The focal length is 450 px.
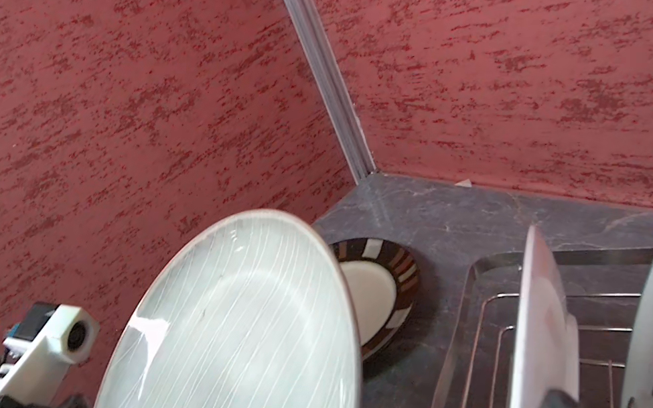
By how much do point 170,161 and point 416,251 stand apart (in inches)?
15.20

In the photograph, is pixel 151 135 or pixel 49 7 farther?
pixel 151 135

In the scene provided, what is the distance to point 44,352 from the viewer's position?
32.3cm

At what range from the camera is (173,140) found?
26.89 inches

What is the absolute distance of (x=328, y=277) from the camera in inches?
8.95

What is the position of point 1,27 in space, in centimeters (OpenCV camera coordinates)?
(-40.7, -20.7, 53.2)

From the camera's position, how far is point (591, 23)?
0.465m

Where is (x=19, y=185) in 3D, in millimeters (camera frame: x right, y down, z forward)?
(-400, -24, 570)

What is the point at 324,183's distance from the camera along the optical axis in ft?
2.855

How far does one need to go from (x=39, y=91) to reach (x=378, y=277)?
49.4 centimetres

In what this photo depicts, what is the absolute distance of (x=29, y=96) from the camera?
0.561 metres

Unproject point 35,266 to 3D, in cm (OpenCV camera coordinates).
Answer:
(-39.0, 7.6, 59.6)

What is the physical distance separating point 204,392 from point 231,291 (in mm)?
56

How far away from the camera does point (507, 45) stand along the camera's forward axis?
0.546 meters

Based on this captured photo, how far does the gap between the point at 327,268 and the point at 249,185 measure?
22.24 inches

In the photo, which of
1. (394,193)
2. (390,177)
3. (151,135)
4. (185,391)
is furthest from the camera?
(390,177)

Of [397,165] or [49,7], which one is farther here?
[397,165]

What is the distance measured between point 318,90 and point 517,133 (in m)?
0.366

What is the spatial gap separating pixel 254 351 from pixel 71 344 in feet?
0.572

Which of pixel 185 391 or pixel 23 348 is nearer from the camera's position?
pixel 185 391

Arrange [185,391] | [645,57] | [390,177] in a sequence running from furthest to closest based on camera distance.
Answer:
[390,177], [645,57], [185,391]

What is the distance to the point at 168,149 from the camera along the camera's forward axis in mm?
680

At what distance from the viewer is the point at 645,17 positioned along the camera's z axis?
42.9 centimetres
